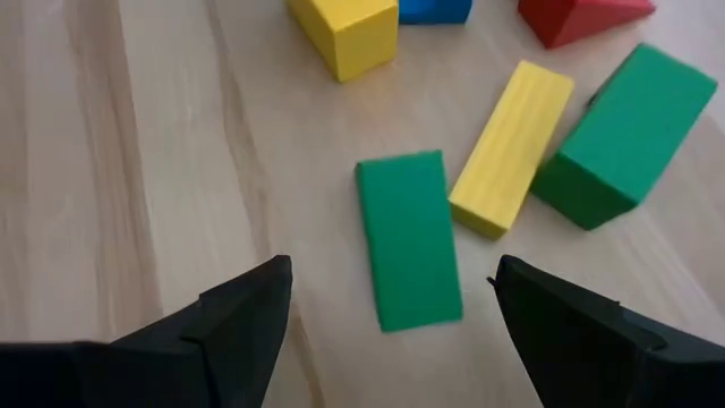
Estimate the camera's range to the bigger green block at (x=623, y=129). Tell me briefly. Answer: It's about 12.2 cm away.
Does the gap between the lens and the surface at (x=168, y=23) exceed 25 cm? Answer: No
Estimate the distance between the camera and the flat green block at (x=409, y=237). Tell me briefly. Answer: Approximately 12.7 cm.
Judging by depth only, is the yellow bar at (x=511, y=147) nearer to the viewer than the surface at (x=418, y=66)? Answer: Yes
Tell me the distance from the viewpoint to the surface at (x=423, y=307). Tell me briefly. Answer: I'd say 12.7 cm.
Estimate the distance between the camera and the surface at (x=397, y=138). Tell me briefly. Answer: Maybe 15.5 cm.
